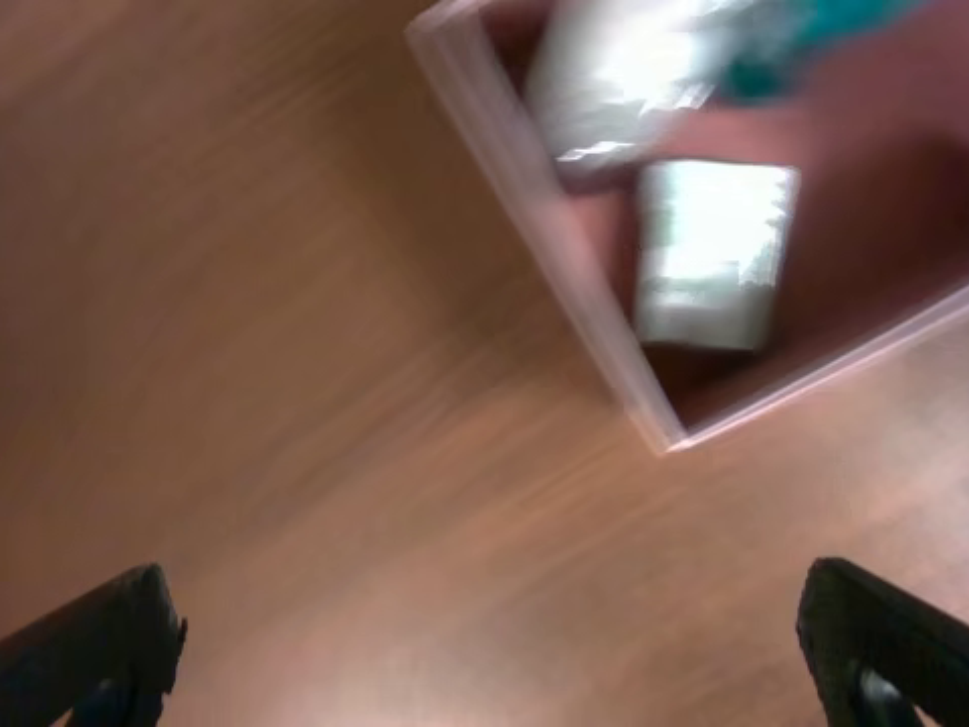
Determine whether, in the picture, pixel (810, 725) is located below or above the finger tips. Below.
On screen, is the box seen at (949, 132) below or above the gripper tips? Above.
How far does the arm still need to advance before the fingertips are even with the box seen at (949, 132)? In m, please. 0.269 m.
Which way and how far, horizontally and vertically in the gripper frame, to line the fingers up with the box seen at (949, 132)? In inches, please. Right: 8.8 in and up: 1.4 in.
